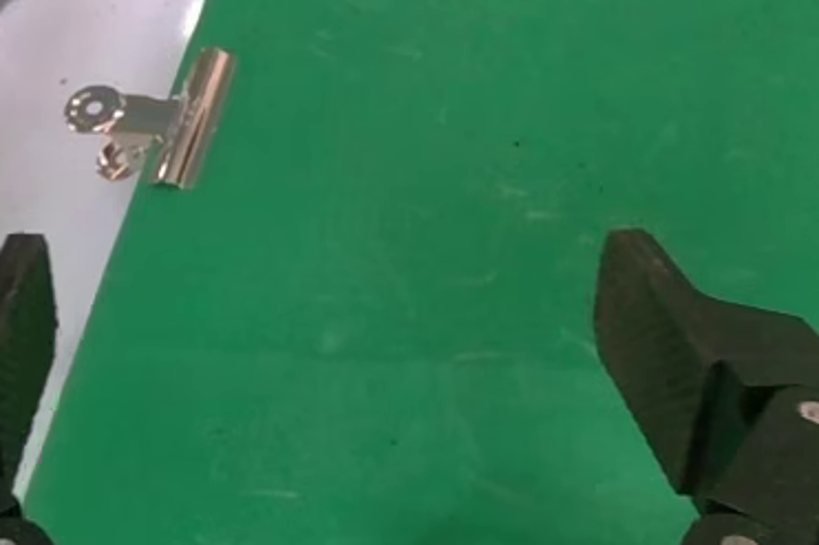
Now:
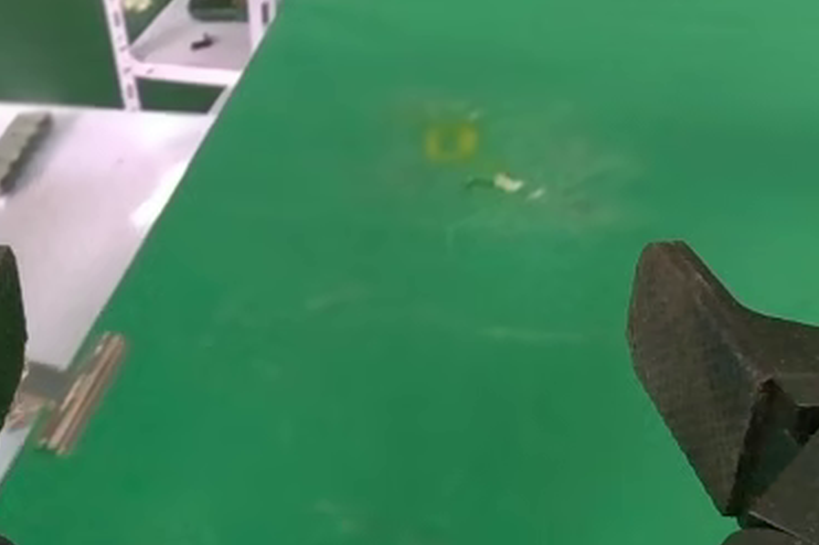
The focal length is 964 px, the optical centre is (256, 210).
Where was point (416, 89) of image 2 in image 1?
out of view
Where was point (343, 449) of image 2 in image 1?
[517, 125]
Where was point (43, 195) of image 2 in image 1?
out of view
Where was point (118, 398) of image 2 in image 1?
[234, 117]
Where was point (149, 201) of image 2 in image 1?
out of view
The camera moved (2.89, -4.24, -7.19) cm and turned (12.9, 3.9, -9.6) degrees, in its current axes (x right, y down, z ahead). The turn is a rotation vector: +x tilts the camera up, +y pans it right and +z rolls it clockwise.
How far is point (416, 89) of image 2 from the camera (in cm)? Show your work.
Same point in image 1: out of view, so can't triangulate
Estimated depth ≈ 65.0 cm
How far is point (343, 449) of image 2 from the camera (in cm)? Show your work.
Same point in image 1: (517, 125)
Lens distortion: small
With the camera's turn undone = (517, 125) rotated by (-12.9, -3.9, 9.6) degrees = (442, 381)
Disparity in x = 442 − 343 = 99 px
Pixels from centre = 442 − 256 = 186 px
Depth = (focal length × move right − pixels from centre × move ahead) / disparity = (964 × 2.89 − 186 × (-7.19)) / 99 = (2785.96 − (-1337.34)) / 99 = 4123.3 / 99 = 41.6 cm
